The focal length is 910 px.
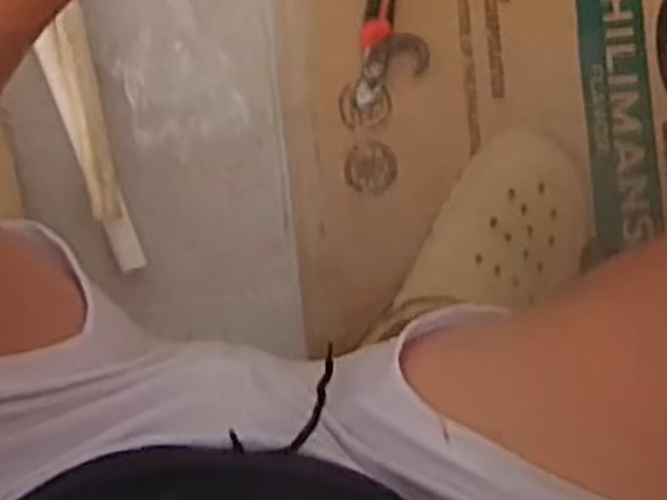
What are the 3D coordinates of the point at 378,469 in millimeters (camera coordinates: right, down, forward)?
(22, 104, 455)

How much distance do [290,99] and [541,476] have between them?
403 millimetres

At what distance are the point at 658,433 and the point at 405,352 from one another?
0.447 feet

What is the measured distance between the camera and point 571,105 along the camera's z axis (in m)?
0.747

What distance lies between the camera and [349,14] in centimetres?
70.8

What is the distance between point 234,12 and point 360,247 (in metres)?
0.213

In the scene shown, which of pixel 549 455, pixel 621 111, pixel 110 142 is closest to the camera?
pixel 549 455

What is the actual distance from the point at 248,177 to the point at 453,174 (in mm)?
167

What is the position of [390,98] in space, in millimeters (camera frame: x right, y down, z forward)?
(46, -123, 722)

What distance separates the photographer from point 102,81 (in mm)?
678

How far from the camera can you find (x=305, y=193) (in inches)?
28.71

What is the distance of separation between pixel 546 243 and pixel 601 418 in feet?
1.058

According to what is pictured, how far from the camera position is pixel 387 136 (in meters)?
0.727

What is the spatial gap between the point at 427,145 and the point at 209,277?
0.669 feet

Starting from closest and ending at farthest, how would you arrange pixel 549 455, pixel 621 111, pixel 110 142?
pixel 549 455 → pixel 110 142 → pixel 621 111

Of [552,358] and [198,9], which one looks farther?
[198,9]

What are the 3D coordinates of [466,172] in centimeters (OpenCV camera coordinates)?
(10.8, -6.3, 72.9)

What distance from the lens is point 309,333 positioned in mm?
744

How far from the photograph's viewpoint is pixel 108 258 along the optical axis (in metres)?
0.717

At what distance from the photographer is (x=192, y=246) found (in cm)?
71.8

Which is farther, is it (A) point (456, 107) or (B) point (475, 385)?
(A) point (456, 107)

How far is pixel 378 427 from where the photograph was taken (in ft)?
1.525

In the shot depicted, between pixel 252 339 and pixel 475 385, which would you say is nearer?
pixel 475 385
